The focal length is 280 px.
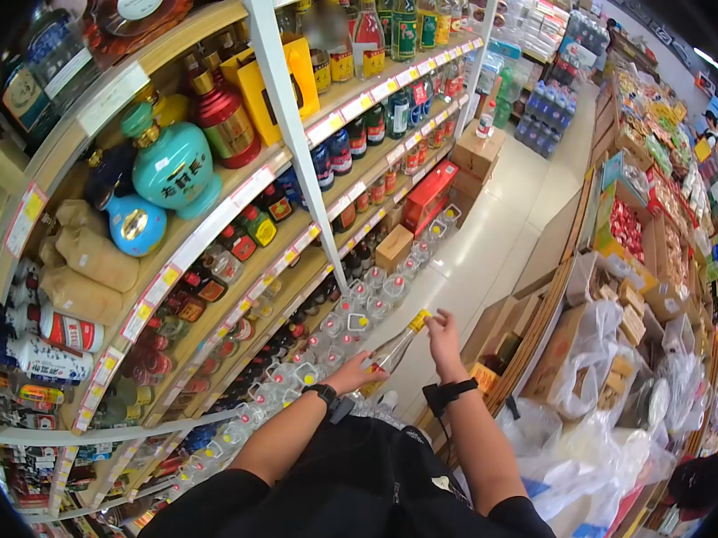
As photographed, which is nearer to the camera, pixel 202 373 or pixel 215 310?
pixel 215 310

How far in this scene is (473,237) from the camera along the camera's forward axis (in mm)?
2897

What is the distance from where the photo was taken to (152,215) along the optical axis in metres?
0.35

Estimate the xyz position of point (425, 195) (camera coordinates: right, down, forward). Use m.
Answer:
(0.316, -0.349, 1.248)

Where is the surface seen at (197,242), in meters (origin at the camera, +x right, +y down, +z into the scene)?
(-0.288, -0.049, 0.431)

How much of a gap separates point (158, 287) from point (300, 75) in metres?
0.45

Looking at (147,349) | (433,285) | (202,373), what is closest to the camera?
(147,349)

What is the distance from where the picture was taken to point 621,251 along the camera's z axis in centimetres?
62.4

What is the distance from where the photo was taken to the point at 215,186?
16.55 inches

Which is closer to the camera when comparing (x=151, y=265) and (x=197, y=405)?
(x=151, y=265)

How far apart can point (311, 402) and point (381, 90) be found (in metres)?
0.70

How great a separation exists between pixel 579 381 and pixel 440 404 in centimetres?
58.3

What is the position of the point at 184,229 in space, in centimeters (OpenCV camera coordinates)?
(-31.1, -7.1, 41.6)

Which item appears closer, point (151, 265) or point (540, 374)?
point (151, 265)

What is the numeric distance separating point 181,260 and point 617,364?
1270mm

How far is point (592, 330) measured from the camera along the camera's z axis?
613 millimetres

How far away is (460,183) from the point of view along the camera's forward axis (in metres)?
1.41

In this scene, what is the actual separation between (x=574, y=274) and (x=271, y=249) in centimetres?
101.9

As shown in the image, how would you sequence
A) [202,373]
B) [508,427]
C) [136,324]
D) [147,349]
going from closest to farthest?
1. [136,324]
2. [147,349]
3. [508,427]
4. [202,373]

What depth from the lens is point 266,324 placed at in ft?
3.06

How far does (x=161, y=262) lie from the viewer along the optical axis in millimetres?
402

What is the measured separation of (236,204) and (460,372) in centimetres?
51.2

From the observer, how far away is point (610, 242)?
645mm
